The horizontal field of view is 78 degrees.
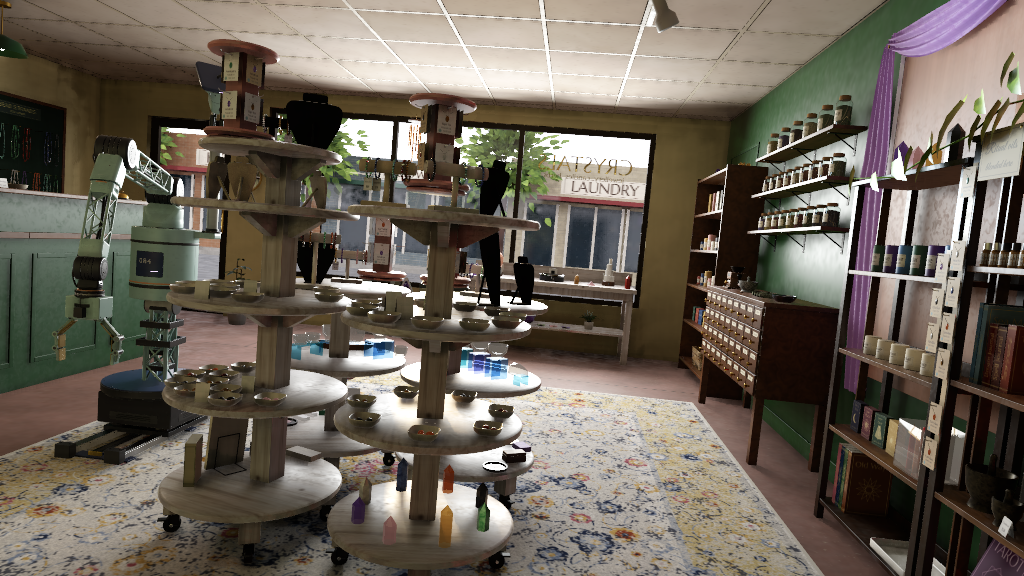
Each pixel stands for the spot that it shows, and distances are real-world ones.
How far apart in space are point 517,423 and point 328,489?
2.380 ft

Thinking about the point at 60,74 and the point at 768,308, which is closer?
the point at 768,308

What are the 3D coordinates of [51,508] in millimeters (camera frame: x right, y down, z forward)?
(-1637, 784, 2237)

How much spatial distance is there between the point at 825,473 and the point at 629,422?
4.586ft

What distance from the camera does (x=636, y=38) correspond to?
3977 millimetres

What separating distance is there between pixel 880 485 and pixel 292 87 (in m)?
6.00

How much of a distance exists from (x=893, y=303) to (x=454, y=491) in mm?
1992

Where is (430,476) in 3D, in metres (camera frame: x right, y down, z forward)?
(-0.259, 0.600, 2.003)

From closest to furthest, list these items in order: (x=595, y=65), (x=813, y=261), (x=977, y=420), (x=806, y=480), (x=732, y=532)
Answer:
(x=977, y=420)
(x=732, y=532)
(x=806, y=480)
(x=813, y=261)
(x=595, y=65)

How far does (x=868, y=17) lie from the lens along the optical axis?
10.870 feet

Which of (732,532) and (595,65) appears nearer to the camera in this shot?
(732,532)

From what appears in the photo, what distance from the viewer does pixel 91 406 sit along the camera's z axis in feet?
11.18

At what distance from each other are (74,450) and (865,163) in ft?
12.79

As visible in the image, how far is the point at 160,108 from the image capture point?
6695 mm

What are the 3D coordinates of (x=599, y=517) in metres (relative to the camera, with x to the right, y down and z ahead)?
(0.355, 0.931, 2.553)

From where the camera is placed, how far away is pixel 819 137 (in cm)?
348.6

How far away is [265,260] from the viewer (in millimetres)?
2150

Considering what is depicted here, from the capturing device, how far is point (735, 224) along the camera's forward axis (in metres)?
4.80

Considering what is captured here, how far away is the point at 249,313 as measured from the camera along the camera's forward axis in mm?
1889

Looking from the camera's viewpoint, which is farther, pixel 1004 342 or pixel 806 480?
pixel 806 480

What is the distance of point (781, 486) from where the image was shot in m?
3.10

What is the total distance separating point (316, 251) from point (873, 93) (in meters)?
2.81

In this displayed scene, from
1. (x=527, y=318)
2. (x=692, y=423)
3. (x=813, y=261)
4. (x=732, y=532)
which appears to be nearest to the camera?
(x=732, y=532)
